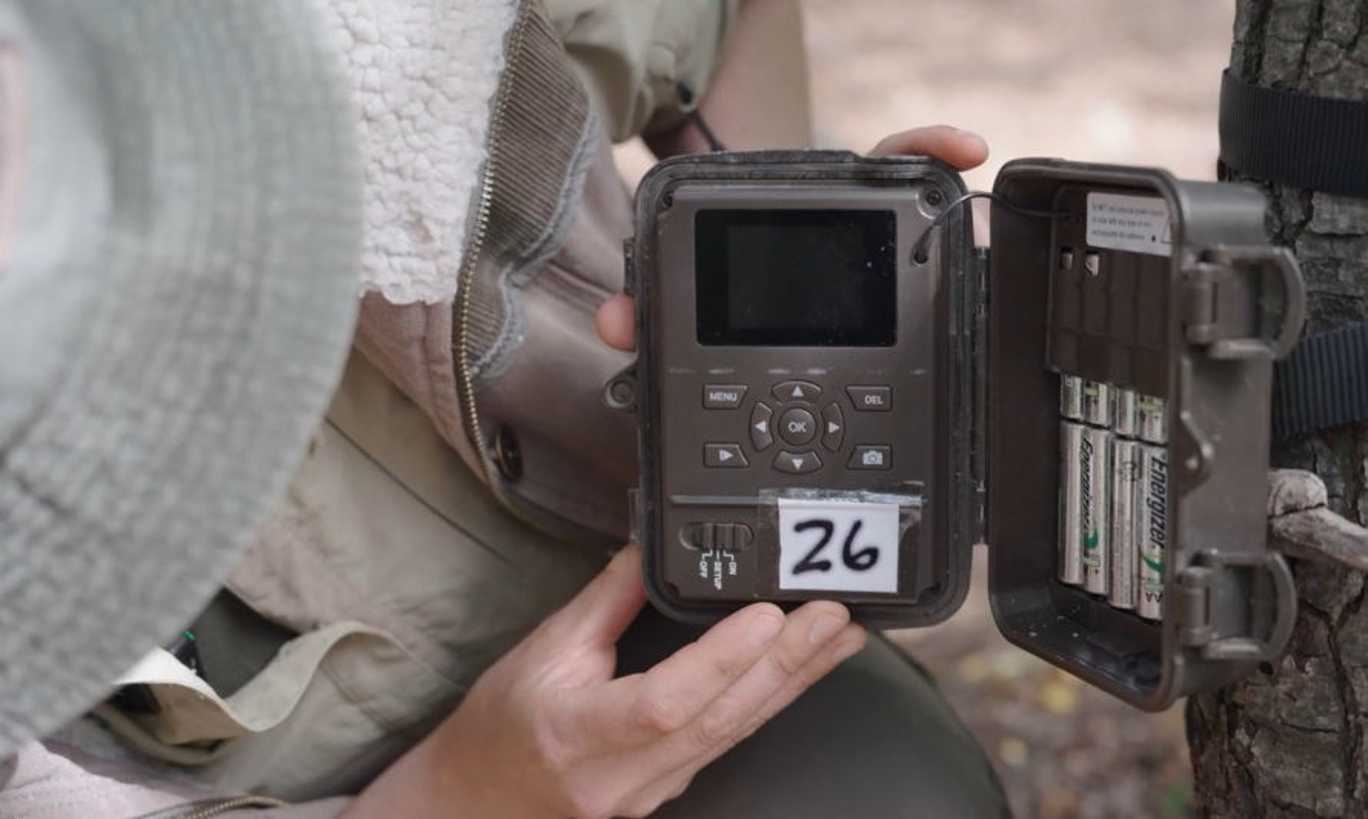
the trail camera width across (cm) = 18.8
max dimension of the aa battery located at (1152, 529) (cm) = 4.7
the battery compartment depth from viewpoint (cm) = 75.6
